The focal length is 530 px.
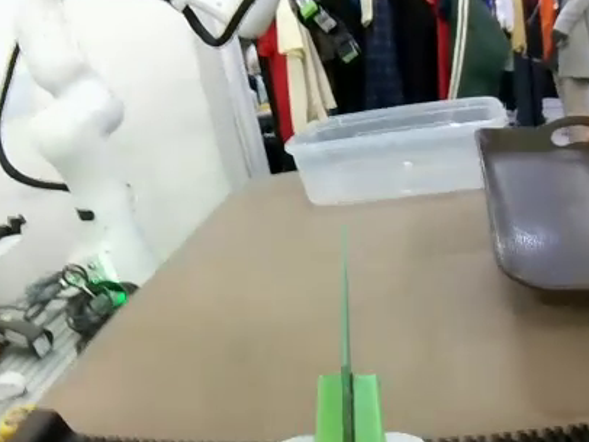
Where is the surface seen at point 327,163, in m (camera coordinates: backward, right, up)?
(-0.748, 0.046, 0.084)

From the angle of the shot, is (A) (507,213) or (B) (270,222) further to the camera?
(B) (270,222)

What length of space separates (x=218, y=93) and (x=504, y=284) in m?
1.804

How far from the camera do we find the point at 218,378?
0.430 m

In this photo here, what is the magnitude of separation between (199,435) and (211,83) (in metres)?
1.849

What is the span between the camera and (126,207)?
98.8 centimetres

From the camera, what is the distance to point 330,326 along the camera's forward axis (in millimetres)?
472

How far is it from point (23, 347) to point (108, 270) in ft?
0.735

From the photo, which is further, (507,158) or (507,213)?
(507,158)

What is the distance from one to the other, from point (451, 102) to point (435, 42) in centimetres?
107.2

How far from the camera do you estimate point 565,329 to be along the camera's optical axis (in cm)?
37.9

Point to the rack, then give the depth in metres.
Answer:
(382, 38), 1.797 metres

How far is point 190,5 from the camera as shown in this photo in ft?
2.969

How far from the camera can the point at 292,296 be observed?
21.56 inches

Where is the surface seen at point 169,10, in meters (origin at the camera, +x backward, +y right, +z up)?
(-1.893, -0.497, 0.819)

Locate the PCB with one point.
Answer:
(344, 320)

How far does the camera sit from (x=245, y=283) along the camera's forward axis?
59.9 cm

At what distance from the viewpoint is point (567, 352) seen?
13.84 inches

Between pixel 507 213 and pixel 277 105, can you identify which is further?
pixel 277 105
